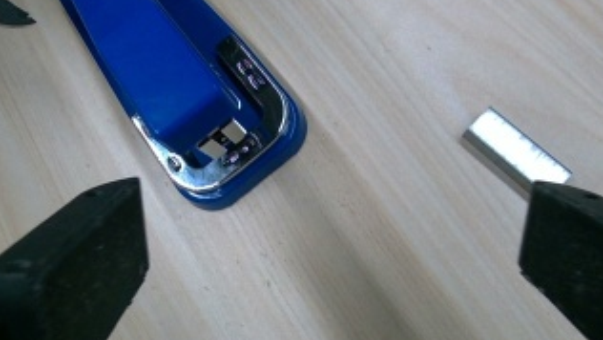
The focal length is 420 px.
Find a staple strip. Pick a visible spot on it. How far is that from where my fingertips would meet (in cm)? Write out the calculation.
Where the fingertips would meet: at (329, 194), depth ≈ 11.2 cm
Staple strip: at (516, 149), depth ≈ 14.5 cm
Forward = object depth − fingertip depth = 14.5 − 11.2 = 3.3 cm
Right of the fingertips ≈ 6.8 cm
Down from the fingertips ≈ -1.3 cm
Straight-line distance = √(forward² + right² + down²) = √(3.3² + 6.8² + (-1.3)²) = 7.7 cm
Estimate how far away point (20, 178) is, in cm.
18.5
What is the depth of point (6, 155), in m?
0.188
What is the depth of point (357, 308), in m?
0.150
